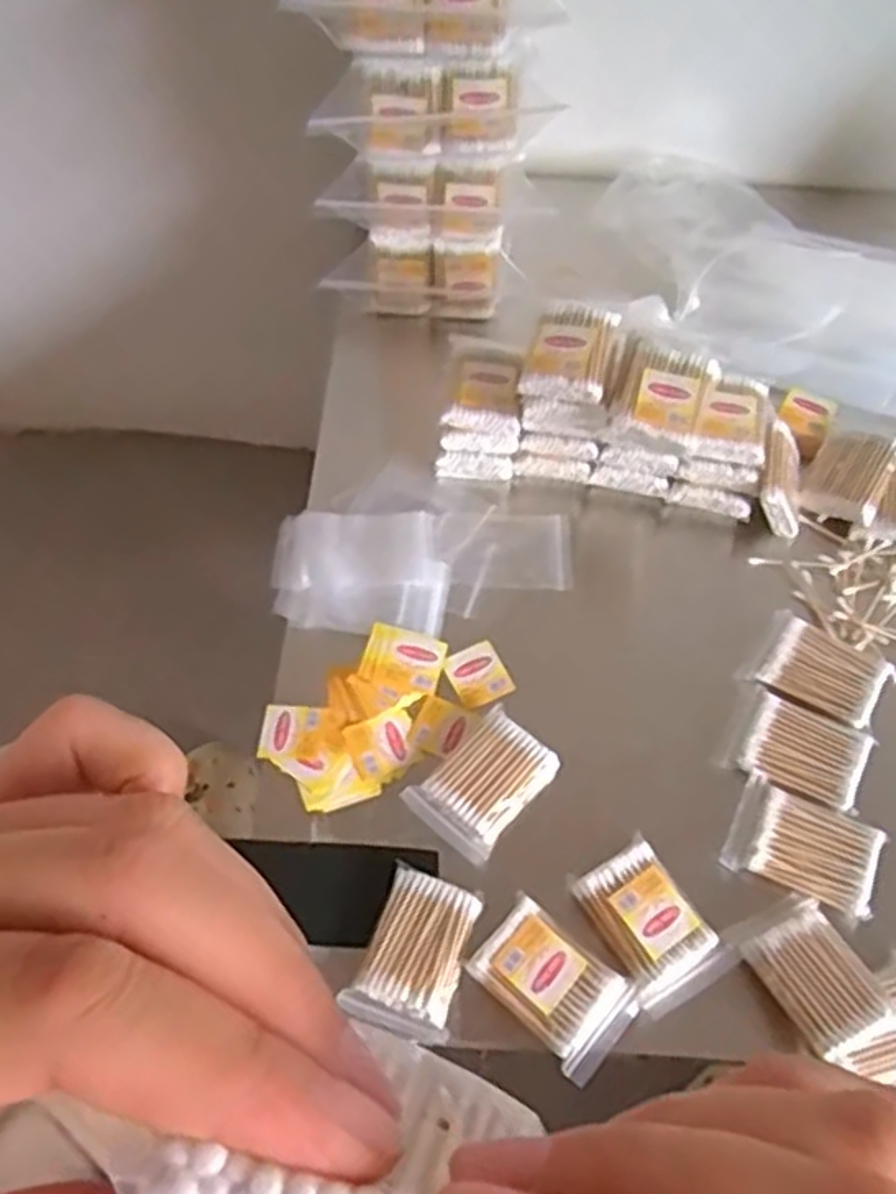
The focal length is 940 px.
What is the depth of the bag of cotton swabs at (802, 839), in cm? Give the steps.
Endpoints: (733, 818), (875, 877)
True size ≈ 9.6 cm
Size in pixels = √((875 − 733)² + (877 − 818)²) = 154 px
Distance = focal length × true size / size in pixels = 940 × 9.6 / 154 = 58.6 cm
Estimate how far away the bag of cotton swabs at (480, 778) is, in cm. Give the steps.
Endpoints: (524, 729), (437, 835)
True size ≈ 8.9 cm
Size in pixels = √((524 − 437)² + (835 − 729)²) = 137 px
Distance = focal length × true size / size in pixels = 940 × 8.9 / 137 = 61.1 cm
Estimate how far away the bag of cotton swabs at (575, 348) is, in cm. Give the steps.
Endpoints: (580, 305), (558, 401)
True size ≈ 6.9 cm
Size in pixels = √((580 − 558)² + (401 − 305)²) = 98 px
Distance = focal length × true size / size in pixels = 940 × 6.9 / 98 = 66.2 cm
